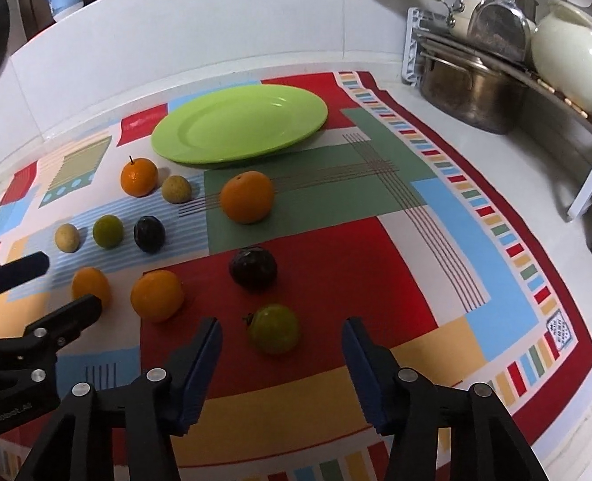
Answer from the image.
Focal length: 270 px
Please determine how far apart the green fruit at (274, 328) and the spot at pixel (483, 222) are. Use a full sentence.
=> Between the green fruit at (274, 328) and the spot at pixel (483, 222), the distance is 0.207 m.
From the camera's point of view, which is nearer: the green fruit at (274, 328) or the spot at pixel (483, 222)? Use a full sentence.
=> Of the spot at pixel (483, 222) and the green fruit at (274, 328), the one nearer the lens is the green fruit at (274, 328).
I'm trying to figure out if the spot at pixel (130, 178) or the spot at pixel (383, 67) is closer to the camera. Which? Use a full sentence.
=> Of the spot at pixel (130, 178) and the spot at pixel (383, 67), the lower depth value goes to the spot at pixel (130, 178).
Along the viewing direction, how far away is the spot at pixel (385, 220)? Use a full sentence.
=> Looking through the camera, the spot at pixel (385, 220) is about 0.207 m away.
